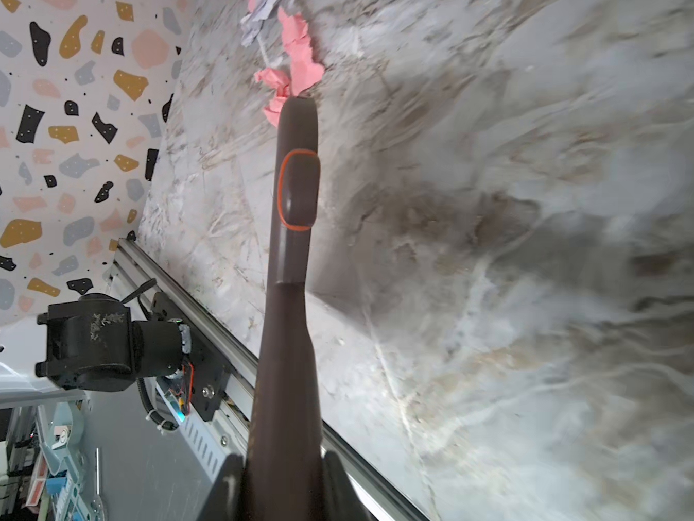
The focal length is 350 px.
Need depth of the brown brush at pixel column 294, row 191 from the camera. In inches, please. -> 5.5 in.
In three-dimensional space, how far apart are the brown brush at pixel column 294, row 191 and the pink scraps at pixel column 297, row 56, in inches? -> 10.6 in.
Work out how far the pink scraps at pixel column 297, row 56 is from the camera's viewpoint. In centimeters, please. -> 34.9 cm.
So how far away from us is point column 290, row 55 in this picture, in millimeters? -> 360 mm.
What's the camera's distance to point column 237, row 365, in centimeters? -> 35.2 cm.
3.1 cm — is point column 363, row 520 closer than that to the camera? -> No.
